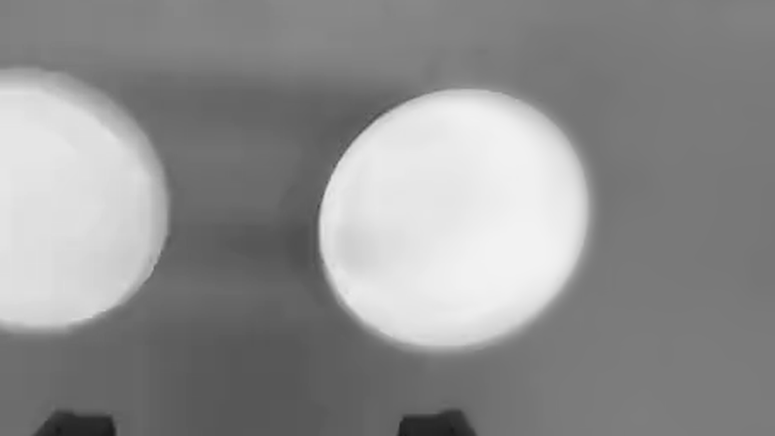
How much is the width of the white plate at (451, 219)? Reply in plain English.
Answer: Approximately 18.7 centimeters.
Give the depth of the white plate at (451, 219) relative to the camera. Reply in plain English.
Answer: The white plate at (451, 219) sits about 46.2 centimeters away.
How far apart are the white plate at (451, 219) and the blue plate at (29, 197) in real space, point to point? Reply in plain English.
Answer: It comes to 28.0 centimeters.
